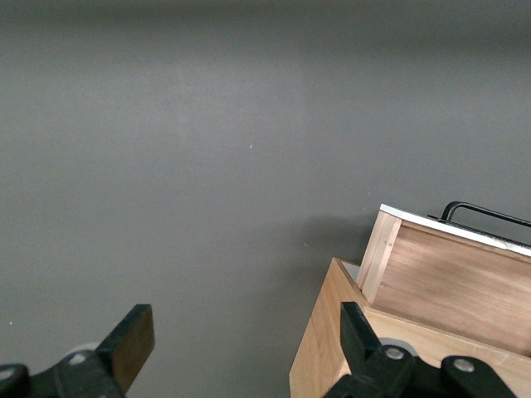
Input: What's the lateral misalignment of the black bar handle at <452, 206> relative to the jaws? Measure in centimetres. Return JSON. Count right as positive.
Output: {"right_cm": 25.9}
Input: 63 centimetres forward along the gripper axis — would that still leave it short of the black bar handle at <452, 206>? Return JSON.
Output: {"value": false}
